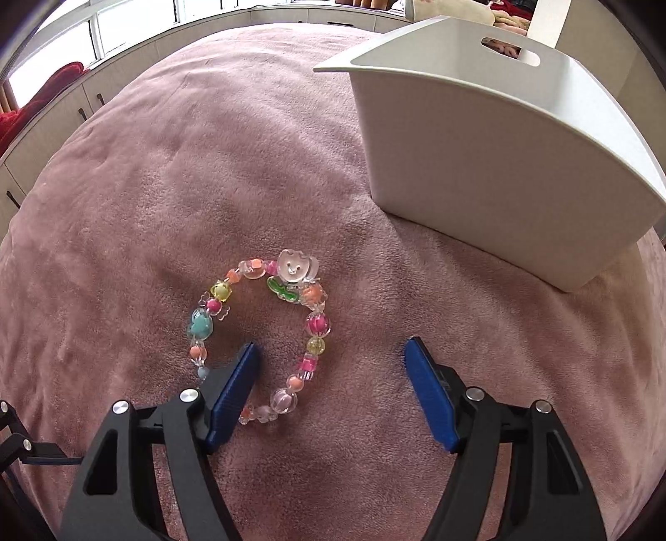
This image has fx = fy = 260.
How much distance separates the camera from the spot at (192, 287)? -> about 114 mm
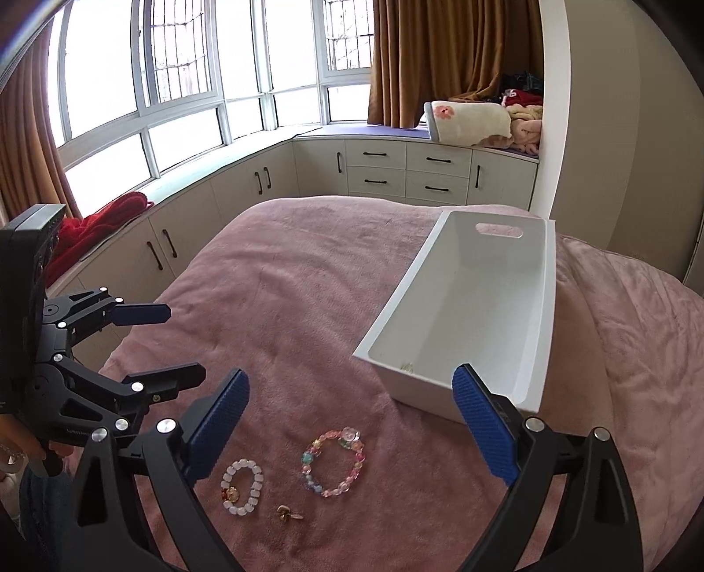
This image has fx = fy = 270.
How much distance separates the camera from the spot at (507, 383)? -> about 275 mm
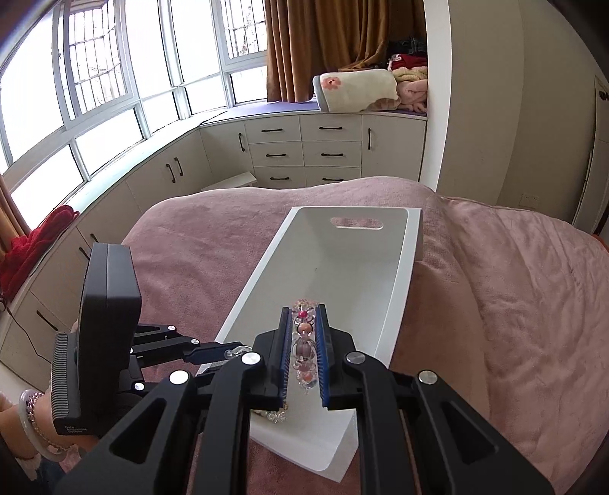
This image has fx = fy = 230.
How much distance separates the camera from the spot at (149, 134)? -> about 1458 mm
